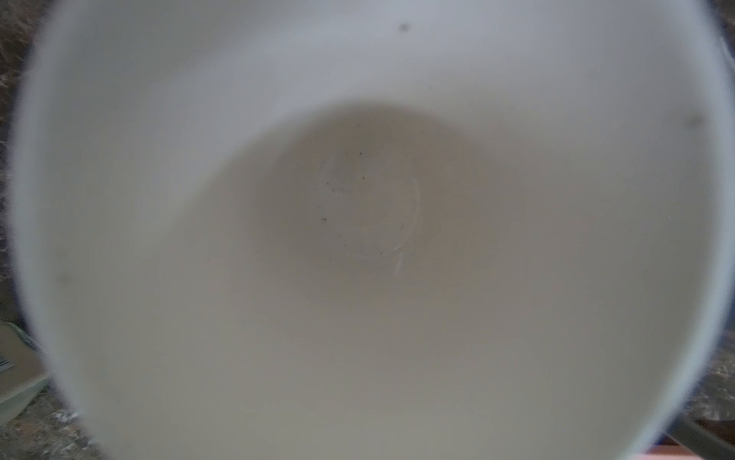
Point 335,401 is at a depth of 99 millimetres.
Point 409,406 lies at roughly 110 millimetres from the camera.
The real-world distance between point 335,401 and point 407,437 is approximately 46 millimetres.
Between point 407,437 and point 343,367, the lens is nearest to point 407,437.
The distance from the camera to point 641,413 is 60 millimetres.
The distance between the lens and point 336,427 is 64 millimetres.
The camera sees point 124,441 at a depth of 62 millimetres.
